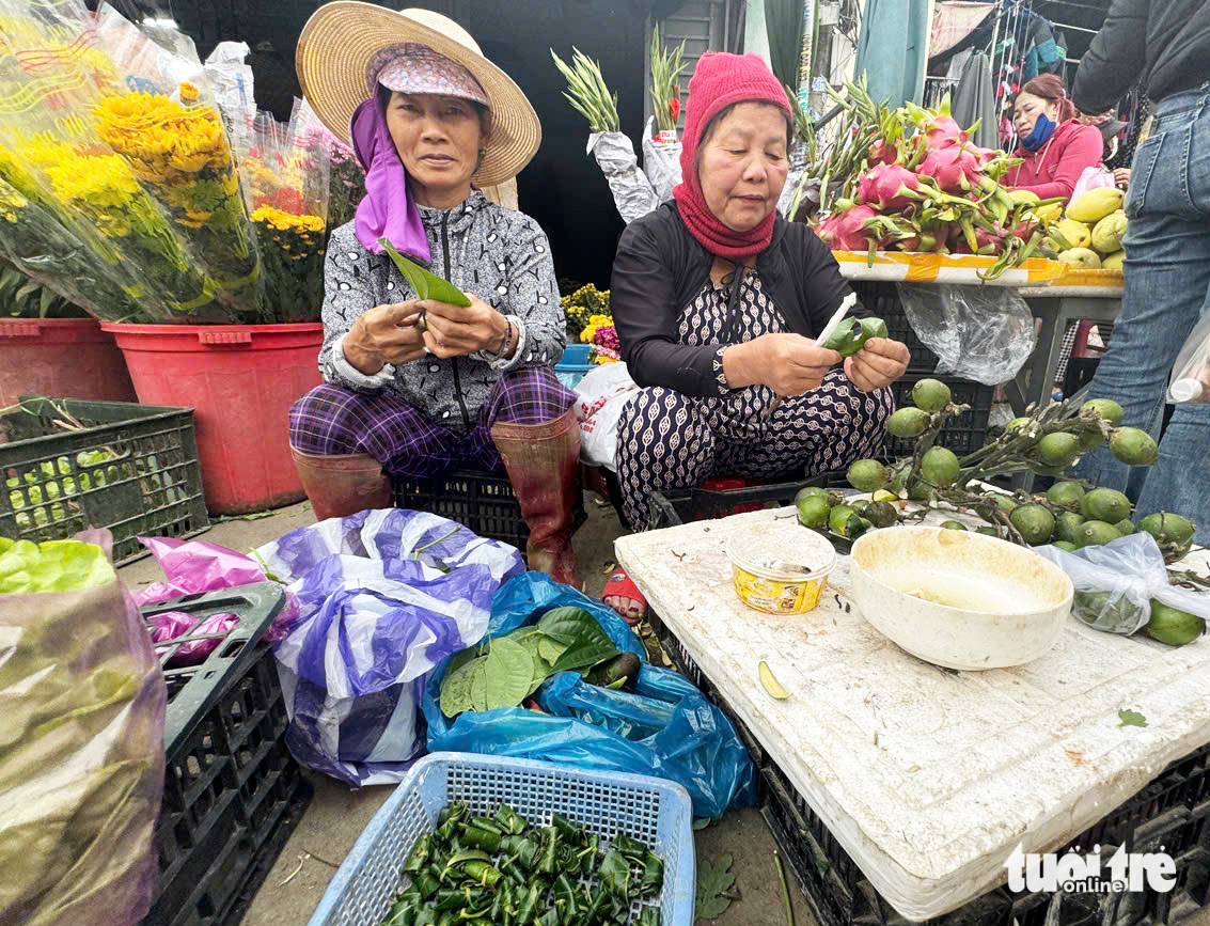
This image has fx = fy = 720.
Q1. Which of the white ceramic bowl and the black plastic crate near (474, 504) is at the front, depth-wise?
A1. The white ceramic bowl.

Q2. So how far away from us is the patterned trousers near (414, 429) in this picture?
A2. 1329 mm.

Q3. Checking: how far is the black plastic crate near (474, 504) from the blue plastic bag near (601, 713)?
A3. 659 mm.

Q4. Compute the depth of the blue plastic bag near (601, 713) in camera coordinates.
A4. 899 mm.

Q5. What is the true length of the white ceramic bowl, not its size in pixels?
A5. 216 mm.

